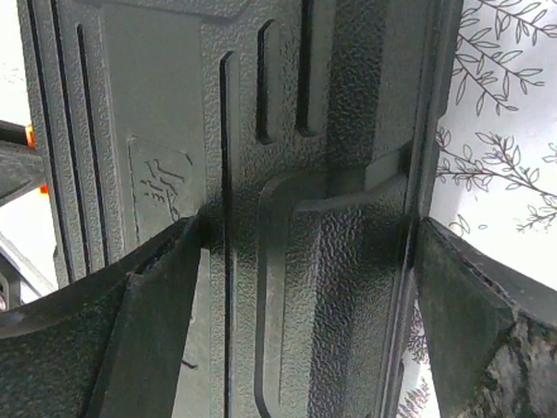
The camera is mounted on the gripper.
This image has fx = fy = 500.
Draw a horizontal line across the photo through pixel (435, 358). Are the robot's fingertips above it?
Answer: yes
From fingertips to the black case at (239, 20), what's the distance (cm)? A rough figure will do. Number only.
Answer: 7
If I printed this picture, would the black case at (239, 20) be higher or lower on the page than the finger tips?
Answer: higher
